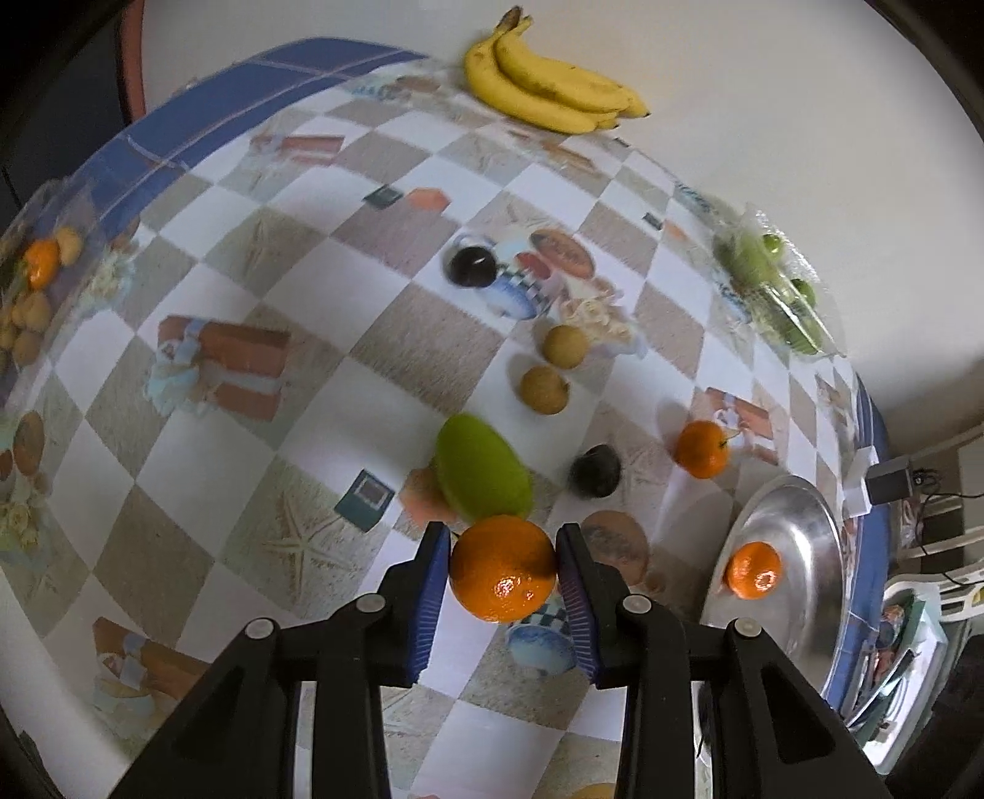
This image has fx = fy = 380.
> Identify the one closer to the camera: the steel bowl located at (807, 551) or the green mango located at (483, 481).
The green mango
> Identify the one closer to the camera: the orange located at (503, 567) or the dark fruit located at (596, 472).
The orange
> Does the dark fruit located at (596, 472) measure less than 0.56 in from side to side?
No
